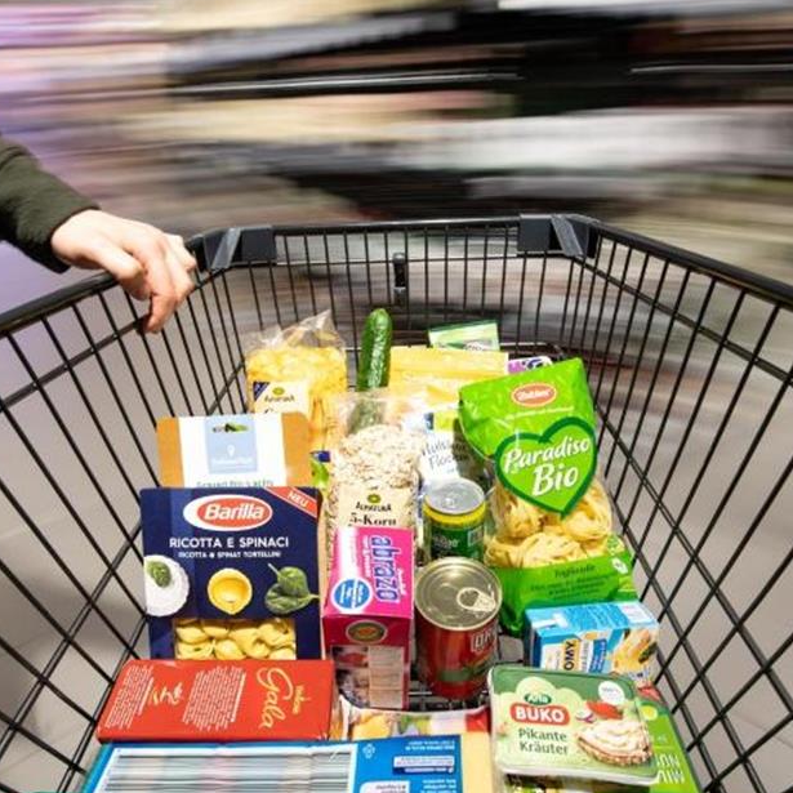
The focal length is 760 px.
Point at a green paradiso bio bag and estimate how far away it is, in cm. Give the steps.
Position in the image: (544, 481)
Edges: (525, 372), (569, 604)
Apparent span = sqrt((569 - 525)^2 + (604 - 372)^2) = 236 px
Physical span ≈ 21.8 cm
Depth = focal length * physical span / apparent span = 760 * 21.8 / 236 = 70.2 cm
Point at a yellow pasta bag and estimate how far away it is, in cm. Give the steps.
Position in the image: (298, 373)
Edges: (281, 329), (324, 450)
Apparent span = sqrt((324 - 281)^2 + (450 - 329)^2) = 128 px
Physical span ≈ 15.2 cm
Depth = focal length * physical span / apparent span = 760 * 15.2 / 128 = 90.2 cm
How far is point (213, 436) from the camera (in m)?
0.66
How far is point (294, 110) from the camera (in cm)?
113.1
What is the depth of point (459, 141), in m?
1.12
